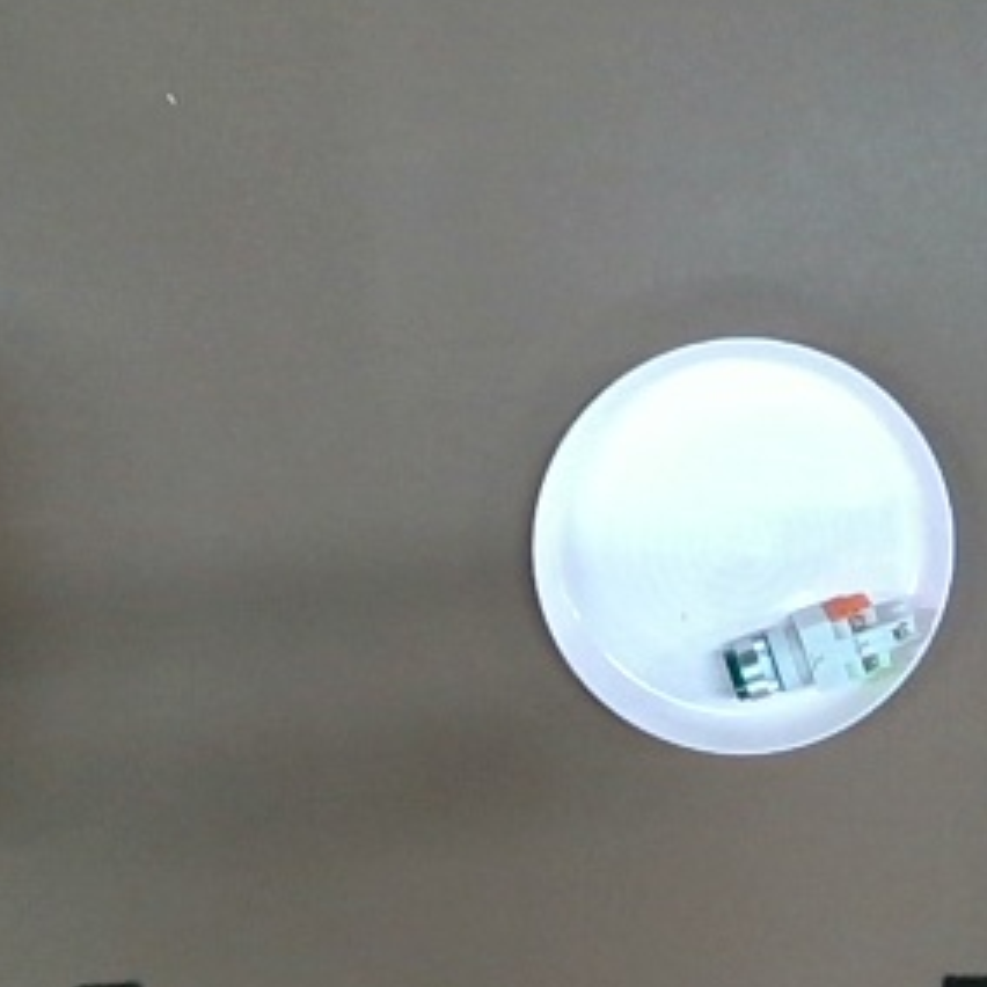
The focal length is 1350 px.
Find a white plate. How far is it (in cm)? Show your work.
Position in the image: (745, 484)
Edge pixels: (533, 545), (950, 545)
Span in the image = 950 - 533 = 417 px
Physical span ≈ 18.4 cm
Depth = focal length * physical span / span in the image = 1350 * 18.4 / 417 = 59.6 cm
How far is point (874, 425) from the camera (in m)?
0.59
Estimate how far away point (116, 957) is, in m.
0.64
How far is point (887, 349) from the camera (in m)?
0.60
